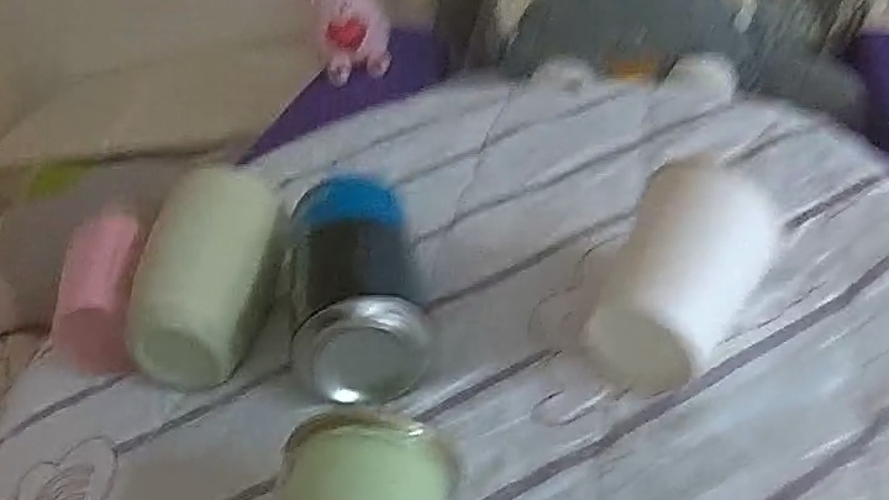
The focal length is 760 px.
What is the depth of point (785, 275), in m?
0.361
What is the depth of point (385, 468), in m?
0.248
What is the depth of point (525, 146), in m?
0.500
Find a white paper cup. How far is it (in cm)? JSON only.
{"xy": [700, 245], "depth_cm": 30.6}
